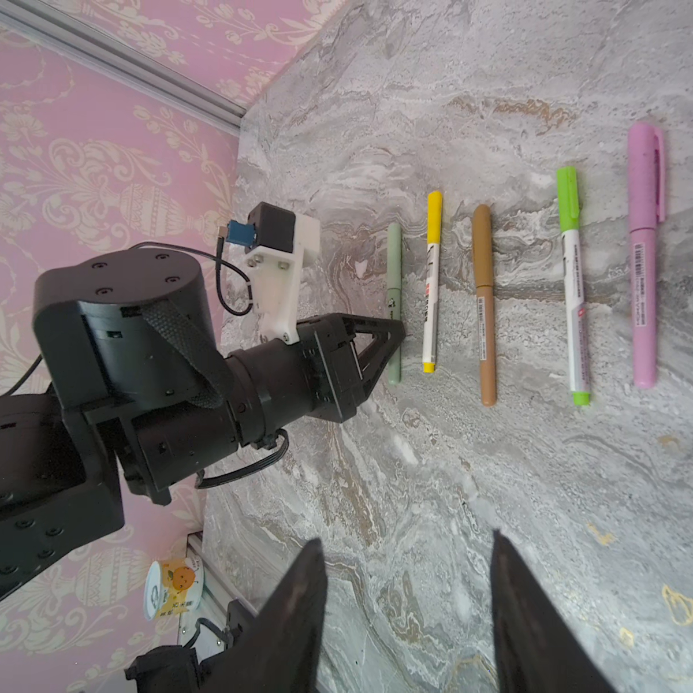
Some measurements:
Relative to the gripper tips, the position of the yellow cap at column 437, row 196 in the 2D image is higher.
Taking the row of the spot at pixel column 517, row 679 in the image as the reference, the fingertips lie above it.
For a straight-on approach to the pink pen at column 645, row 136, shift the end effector 0.13 m right and 0.08 m up.
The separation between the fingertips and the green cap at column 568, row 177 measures 0.23 m.
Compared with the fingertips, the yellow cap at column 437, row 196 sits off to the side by 0.03 m right.
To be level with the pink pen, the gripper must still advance 0.17 m.
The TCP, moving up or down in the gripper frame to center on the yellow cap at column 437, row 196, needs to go 0.04 m up.
